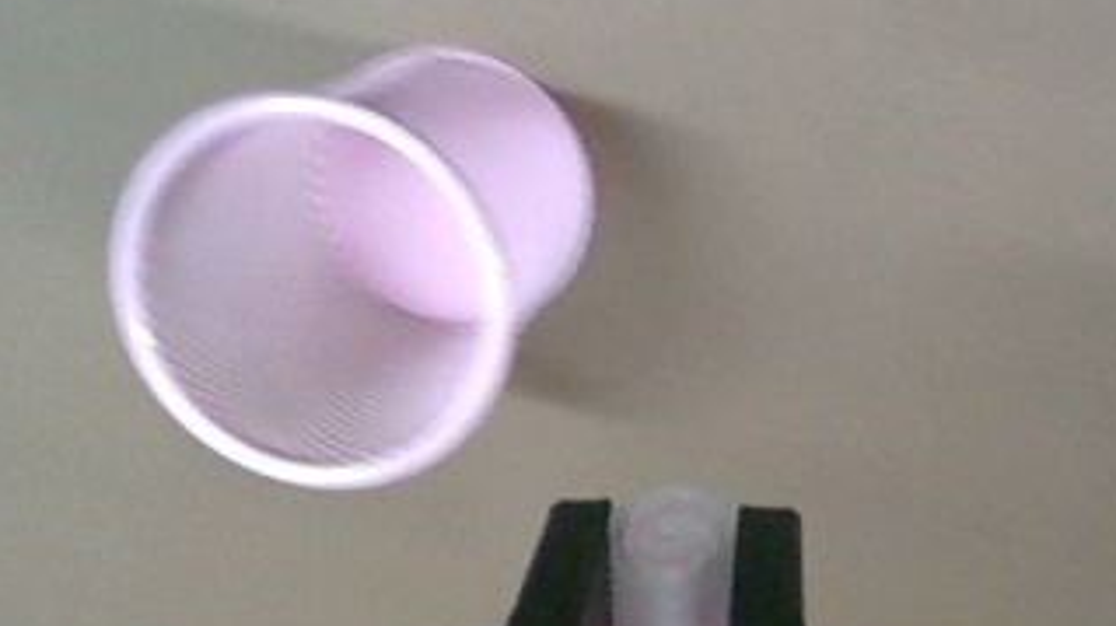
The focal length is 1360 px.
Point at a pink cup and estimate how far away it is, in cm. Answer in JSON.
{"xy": [337, 260], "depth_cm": 38.0}
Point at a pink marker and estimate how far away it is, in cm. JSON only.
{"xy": [669, 533], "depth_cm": 14.9}
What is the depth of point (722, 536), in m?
0.150
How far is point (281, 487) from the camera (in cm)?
41.3
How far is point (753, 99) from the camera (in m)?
0.370
